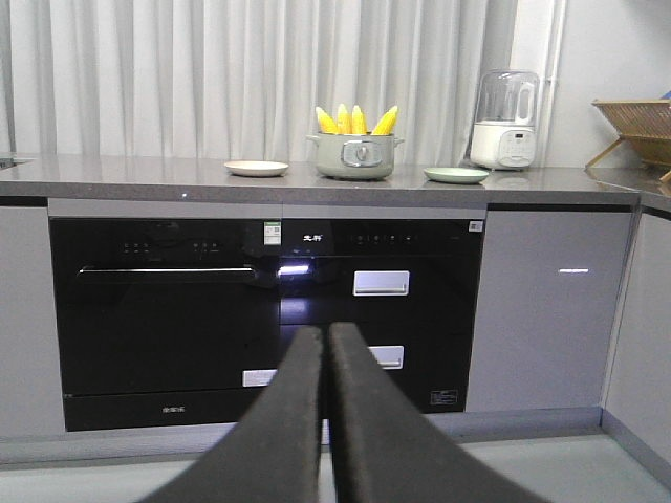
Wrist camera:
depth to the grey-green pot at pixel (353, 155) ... 1.5 metres
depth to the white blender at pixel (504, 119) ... 2.0 metres
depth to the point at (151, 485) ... 1.4 metres
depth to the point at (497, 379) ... 1.6 metres
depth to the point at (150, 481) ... 1.5 metres
